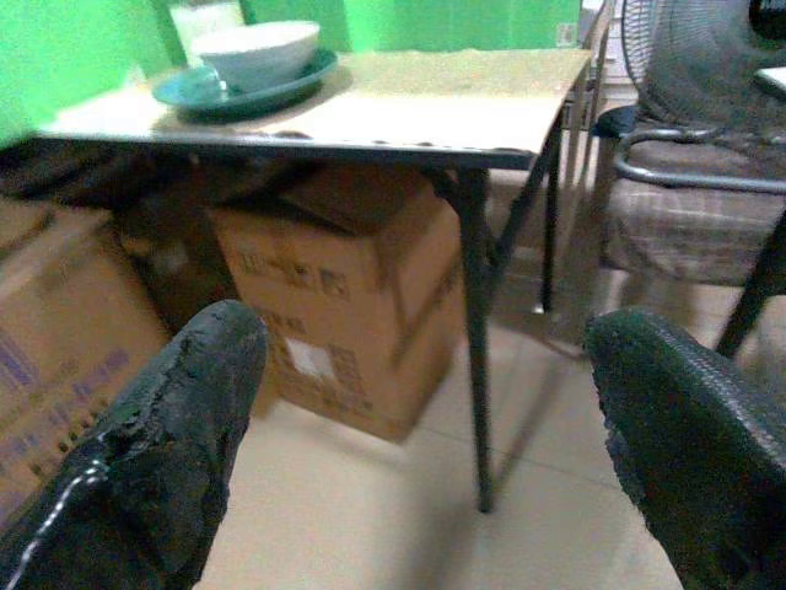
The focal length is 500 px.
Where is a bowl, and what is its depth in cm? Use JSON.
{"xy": [285, 43], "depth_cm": 54.8}
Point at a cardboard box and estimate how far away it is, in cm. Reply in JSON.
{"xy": [350, 275], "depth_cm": 74.2}
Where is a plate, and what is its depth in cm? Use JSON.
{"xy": [194, 91], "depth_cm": 60.5}
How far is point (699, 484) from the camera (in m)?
0.07
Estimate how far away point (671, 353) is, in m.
0.08
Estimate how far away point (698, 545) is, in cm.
6.9
